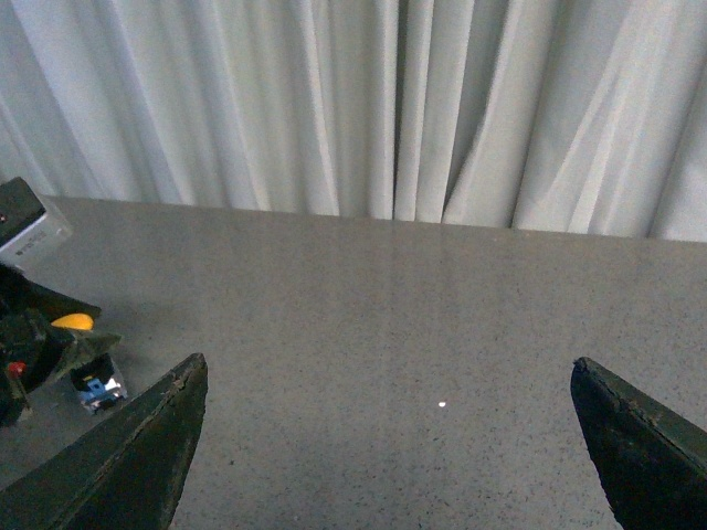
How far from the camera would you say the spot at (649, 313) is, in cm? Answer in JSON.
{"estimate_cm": 48.6}
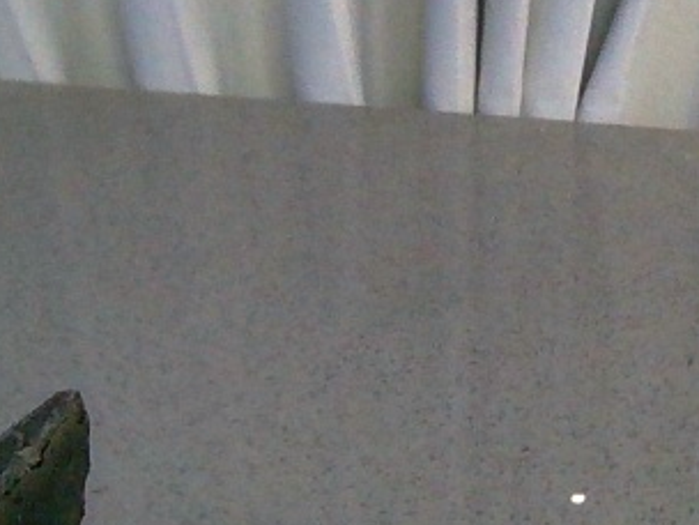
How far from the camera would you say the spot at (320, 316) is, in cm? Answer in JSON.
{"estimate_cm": 50.1}
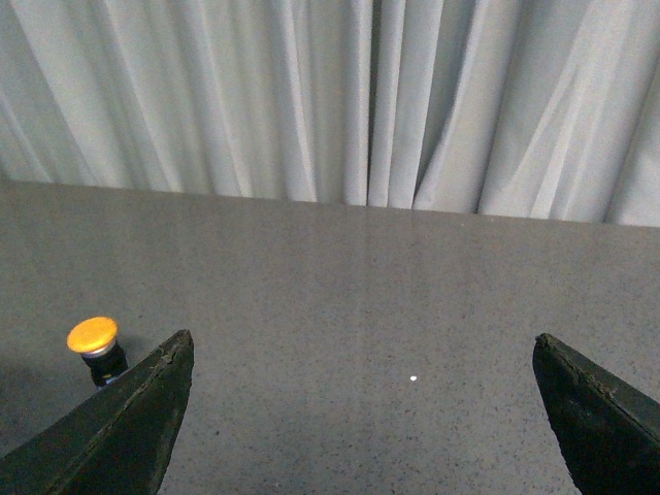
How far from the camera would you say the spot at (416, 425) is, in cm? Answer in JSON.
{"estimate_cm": 34.5}
